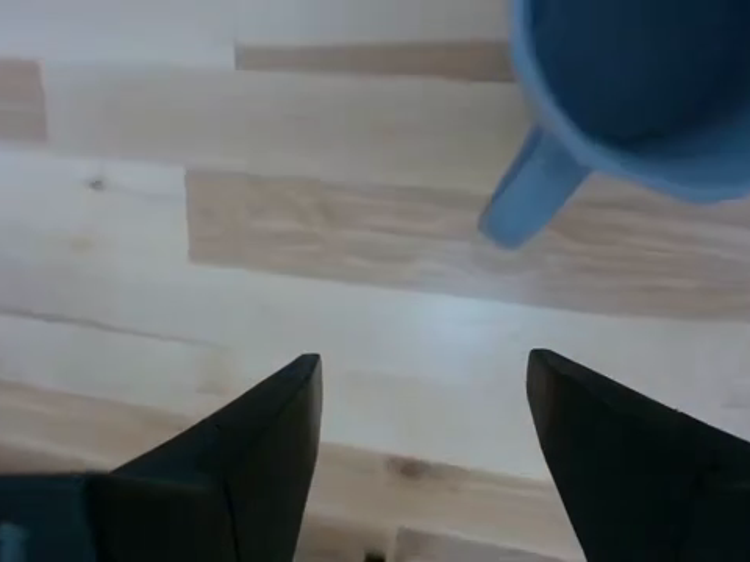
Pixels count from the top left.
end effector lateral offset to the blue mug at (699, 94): 11 cm right
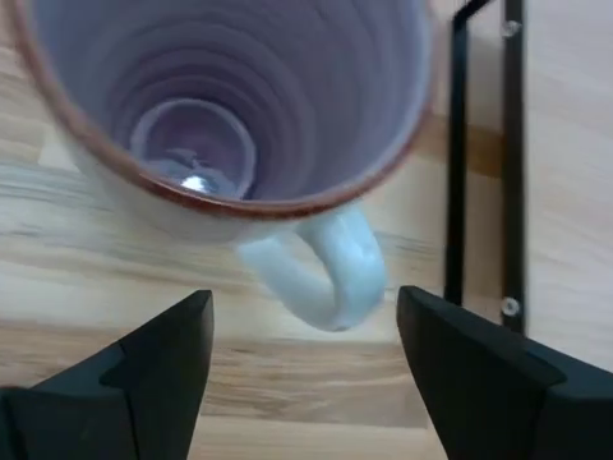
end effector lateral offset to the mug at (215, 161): 3 cm left
